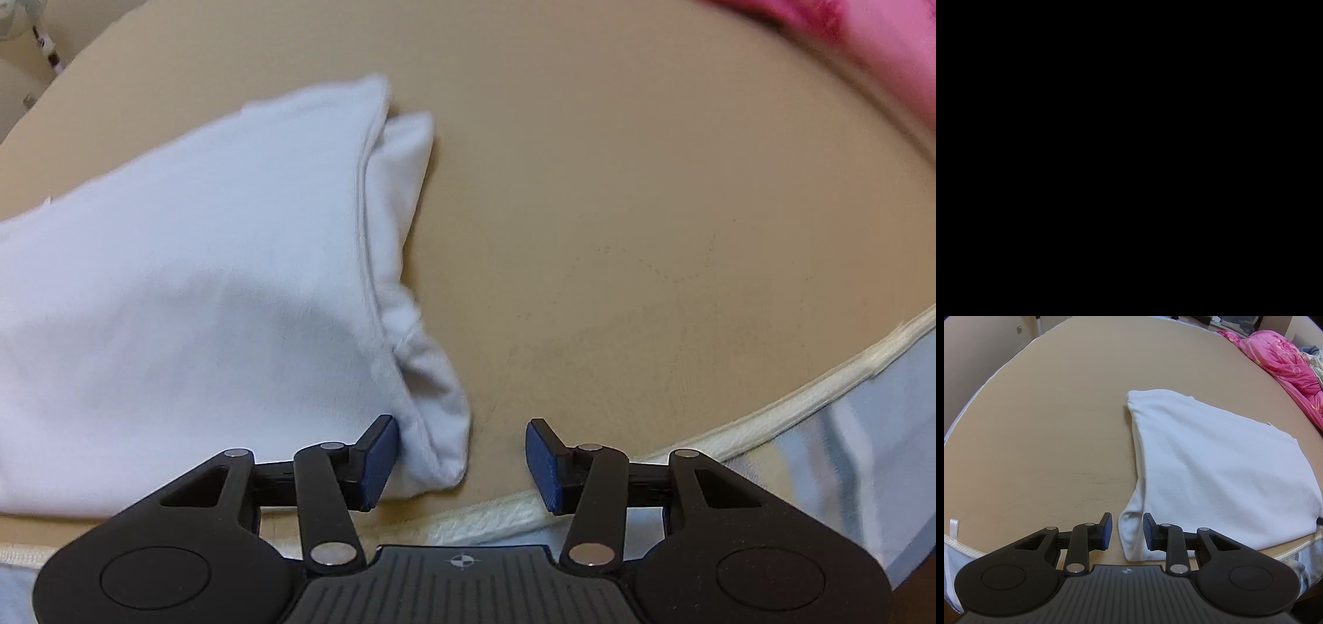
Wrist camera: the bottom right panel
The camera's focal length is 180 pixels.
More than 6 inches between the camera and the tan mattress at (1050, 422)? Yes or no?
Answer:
yes
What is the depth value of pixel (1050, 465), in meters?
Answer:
0.231 meters
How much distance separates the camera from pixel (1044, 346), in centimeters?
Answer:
46.7 centimeters
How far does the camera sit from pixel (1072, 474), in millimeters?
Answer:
228 millimeters
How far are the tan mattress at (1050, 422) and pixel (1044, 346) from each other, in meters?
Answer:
0.454 meters
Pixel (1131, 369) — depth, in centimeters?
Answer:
39.3 centimeters
